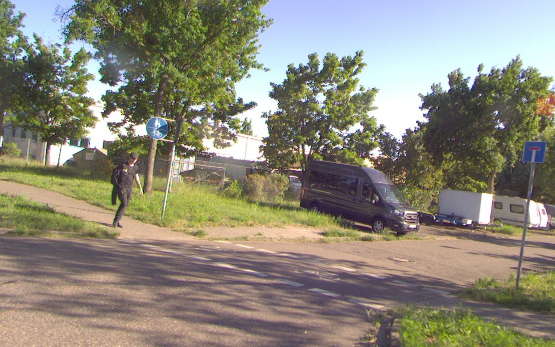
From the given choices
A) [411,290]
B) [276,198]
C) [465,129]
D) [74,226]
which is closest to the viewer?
[411,290]

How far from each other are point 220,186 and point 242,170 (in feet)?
8.98

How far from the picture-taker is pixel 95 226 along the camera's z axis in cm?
1099

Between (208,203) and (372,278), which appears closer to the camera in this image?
(372,278)

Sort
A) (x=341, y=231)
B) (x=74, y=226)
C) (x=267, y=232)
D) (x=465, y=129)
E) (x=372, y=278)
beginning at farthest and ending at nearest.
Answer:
(x=465, y=129), (x=341, y=231), (x=267, y=232), (x=74, y=226), (x=372, y=278)

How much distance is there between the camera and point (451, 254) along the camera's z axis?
48.0 ft

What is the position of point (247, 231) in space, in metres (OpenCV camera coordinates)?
(-0.89, 1.69, 13.76)

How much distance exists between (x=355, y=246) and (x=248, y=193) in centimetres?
1036

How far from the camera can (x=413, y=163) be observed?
3618 cm

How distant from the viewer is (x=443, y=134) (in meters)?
30.1

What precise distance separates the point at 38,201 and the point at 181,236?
479 cm

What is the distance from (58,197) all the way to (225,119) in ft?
41.0

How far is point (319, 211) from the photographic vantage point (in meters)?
20.5

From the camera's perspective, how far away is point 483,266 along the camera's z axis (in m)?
12.8

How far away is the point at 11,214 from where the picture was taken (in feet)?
35.0

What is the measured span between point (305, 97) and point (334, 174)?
9.28 m

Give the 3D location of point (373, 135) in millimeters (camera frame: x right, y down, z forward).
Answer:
(6143, -2316, 28447)

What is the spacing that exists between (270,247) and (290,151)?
535 inches

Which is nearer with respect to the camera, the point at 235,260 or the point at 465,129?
the point at 235,260

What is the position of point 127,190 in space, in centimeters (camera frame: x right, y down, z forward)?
(-365, 41, 1149)

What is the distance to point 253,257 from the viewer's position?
957 cm

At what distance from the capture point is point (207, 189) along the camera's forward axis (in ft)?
75.9

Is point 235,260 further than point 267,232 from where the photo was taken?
No
